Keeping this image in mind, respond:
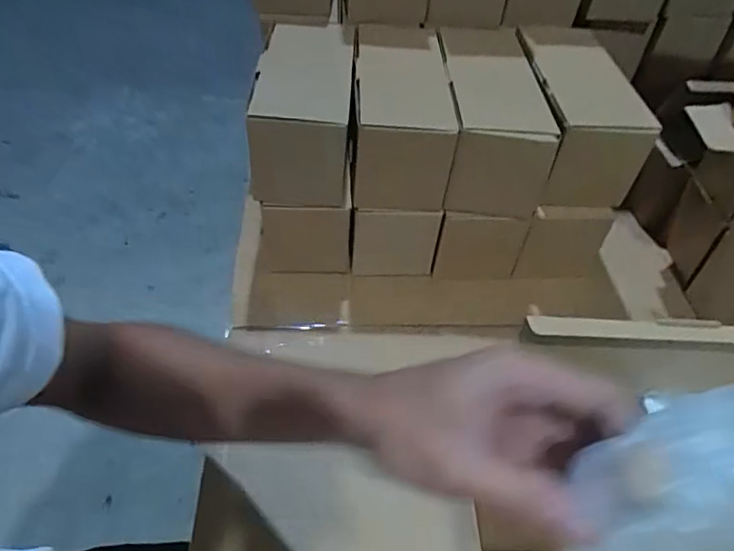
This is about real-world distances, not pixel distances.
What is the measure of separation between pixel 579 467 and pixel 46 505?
0.492 m

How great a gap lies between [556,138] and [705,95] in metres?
0.258

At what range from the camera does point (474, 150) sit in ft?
1.676

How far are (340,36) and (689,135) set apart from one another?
45.5 centimetres

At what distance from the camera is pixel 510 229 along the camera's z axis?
1.917 ft

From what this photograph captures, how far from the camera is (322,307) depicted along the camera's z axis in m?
0.645

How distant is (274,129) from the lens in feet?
1.562

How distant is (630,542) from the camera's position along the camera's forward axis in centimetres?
20.8

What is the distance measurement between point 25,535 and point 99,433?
10.4 cm

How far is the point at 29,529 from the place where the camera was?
494 millimetres

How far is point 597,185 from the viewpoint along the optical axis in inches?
22.23

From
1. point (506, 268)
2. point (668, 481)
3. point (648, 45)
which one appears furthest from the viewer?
point (648, 45)

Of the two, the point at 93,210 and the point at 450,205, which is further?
the point at 93,210

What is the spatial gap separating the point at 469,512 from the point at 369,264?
0.931ft

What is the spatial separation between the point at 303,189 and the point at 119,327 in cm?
21.4

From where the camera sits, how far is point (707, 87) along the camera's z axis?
2.080 ft

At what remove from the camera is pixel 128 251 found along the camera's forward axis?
1748 millimetres

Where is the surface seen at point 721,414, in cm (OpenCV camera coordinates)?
(12.5, 4.9, 19.1)

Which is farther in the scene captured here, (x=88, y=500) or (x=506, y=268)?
(x=506, y=268)

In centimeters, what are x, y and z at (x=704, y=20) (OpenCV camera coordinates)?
(44.9, -33.9, 72.4)

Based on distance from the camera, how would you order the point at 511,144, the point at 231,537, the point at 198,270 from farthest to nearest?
the point at 198,270, the point at 511,144, the point at 231,537

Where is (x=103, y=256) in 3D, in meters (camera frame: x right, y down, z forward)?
(-0.851, -0.061, 1.753)
